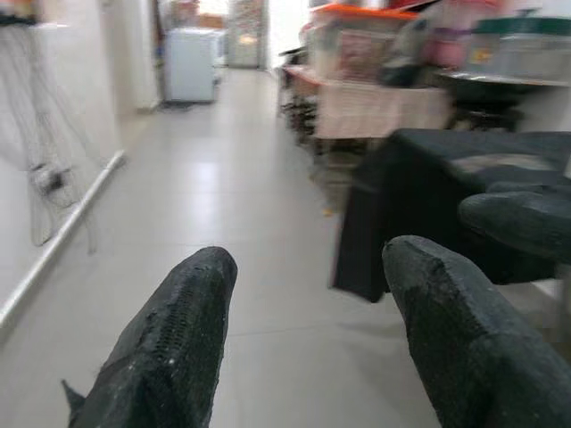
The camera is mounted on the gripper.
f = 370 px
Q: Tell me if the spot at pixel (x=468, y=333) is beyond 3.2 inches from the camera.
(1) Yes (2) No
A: 2
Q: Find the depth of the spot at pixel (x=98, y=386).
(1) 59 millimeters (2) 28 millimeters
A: 1
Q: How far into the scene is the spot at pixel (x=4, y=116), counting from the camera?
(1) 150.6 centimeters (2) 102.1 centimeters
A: 2
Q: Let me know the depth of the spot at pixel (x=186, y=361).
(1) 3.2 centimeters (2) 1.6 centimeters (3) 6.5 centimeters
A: 3
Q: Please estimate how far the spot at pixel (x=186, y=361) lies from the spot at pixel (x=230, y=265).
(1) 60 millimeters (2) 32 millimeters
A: 2
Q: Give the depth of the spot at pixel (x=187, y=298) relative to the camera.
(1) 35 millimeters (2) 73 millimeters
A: 2
